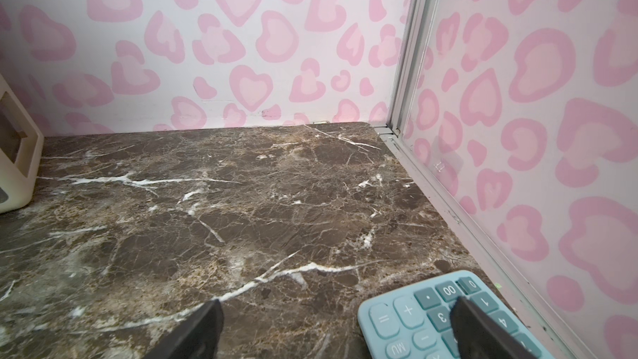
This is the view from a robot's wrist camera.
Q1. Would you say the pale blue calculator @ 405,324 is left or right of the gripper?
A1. right

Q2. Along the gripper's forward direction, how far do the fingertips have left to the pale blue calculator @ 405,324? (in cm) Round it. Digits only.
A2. 5

